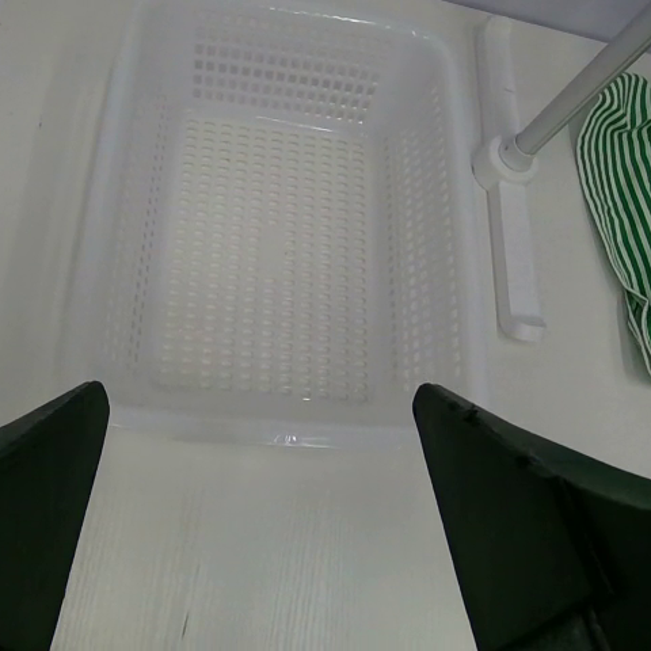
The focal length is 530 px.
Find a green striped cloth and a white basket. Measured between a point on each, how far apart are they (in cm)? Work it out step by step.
Green striped cloth: at (639, 145), depth ~ 54.7 cm
White basket: at (274, 277), depth ~ 45.1 cm
Difference across the image ~ 41.0 cm
Depth difference = 54.7 - 45.1 = 9.6 cm
Straight-line distance = sqrt(difference across the image**2 + depth difference**2) = sqrt(41.0**2 + 9.6**2) = 42.1 cm
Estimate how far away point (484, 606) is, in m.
0.11
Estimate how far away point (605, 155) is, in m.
0.55
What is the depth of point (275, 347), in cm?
43.2
